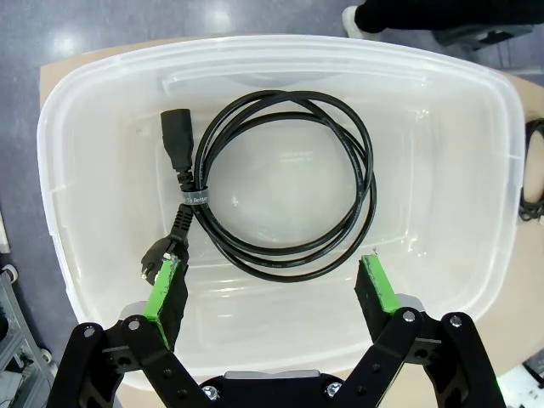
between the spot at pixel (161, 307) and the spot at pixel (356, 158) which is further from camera The spot at pixel (356, 158).
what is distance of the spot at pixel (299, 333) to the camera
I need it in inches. 9.3 inches.
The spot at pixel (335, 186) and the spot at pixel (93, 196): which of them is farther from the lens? The spot at pixel (335, 186).
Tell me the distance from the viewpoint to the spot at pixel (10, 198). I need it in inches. 39.4 inches.
